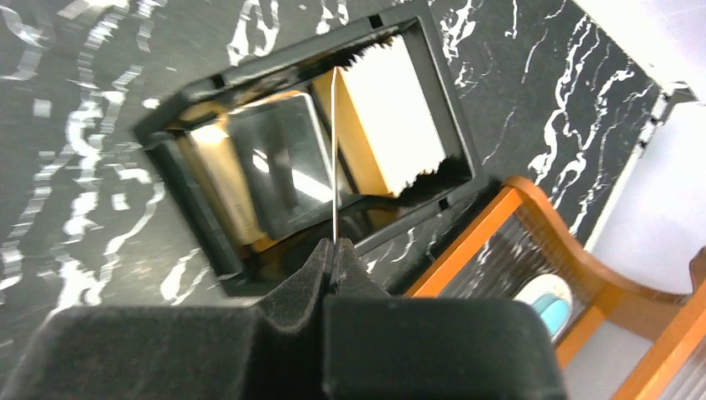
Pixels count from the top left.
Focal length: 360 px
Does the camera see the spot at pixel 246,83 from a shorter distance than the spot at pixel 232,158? Yes.
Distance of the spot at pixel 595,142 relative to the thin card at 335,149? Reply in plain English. A string stretched from the thin card at 335,149 to the spot at pixel 595,142 would measure 27.6 centimetres.
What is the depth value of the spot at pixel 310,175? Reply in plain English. The spot at pixel 310,175 appears at a camera distance of 26.2 centimetres.
